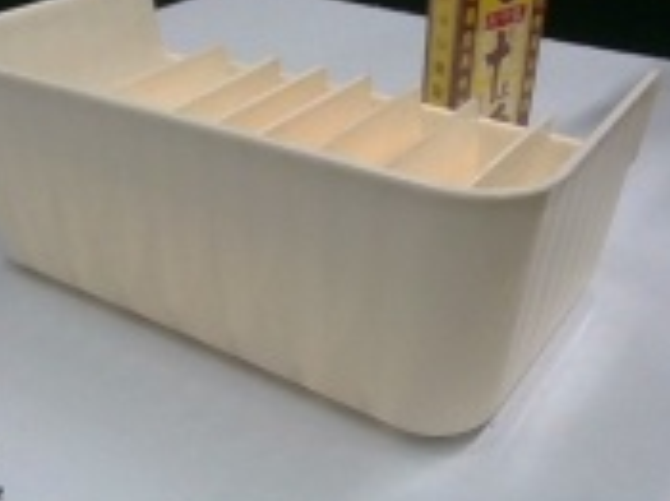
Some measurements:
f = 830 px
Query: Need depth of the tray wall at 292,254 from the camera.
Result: 242 mm
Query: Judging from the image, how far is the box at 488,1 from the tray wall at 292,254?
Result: 214 mm
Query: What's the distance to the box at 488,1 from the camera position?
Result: 399 mm
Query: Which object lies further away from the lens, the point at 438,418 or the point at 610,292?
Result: The point at 610,292
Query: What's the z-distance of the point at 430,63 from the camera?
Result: 424 mm
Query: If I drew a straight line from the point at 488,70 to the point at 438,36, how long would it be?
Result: 30 mm
